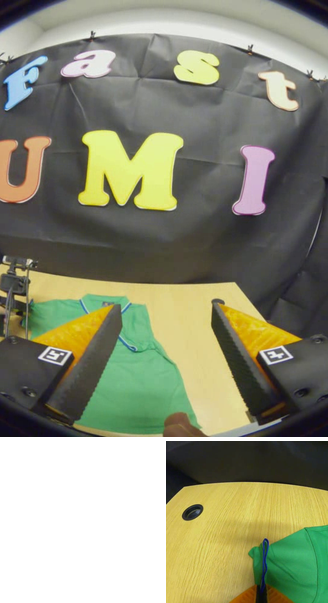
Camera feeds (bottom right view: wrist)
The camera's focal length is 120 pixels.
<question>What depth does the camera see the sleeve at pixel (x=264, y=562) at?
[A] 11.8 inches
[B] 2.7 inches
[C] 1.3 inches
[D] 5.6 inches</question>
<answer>[D]</answer>
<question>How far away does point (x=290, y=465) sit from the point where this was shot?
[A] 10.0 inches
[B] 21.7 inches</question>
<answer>[A]</answer>
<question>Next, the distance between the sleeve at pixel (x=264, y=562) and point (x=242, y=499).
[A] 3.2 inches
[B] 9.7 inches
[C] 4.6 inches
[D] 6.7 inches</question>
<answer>[D]</answer>
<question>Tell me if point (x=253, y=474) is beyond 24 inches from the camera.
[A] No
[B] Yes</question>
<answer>[A]</answer>
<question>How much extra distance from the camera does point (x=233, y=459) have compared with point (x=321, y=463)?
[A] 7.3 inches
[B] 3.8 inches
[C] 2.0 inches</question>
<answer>[C]</answer>
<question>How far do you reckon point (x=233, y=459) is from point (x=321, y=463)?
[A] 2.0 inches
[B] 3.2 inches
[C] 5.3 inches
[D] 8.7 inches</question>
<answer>[D]</answer>
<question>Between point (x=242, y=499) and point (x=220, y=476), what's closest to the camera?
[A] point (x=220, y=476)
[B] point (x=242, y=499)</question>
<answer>[B]</answer>
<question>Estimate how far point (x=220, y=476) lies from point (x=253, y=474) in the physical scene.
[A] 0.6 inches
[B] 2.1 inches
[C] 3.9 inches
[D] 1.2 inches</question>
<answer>[C]</answer>
